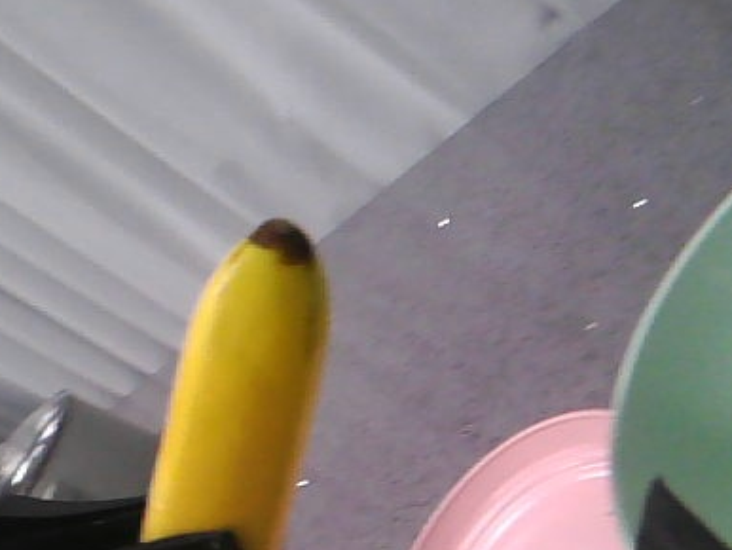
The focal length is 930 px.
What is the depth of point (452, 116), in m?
0.86
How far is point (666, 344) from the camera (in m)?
0.31
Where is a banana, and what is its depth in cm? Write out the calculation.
Position in the image: (236, 435)
Endpoints: (149, 507), (282, 538)
Span in pixels = √((282 − 149)² + (538 − 507)²) = 137 px
Actual span ≈ 3.7 cm
Depth = focal length × actual span / span in pixels = 930 × 3.7 / 137 = 25.1 cm
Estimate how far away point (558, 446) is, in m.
0.45
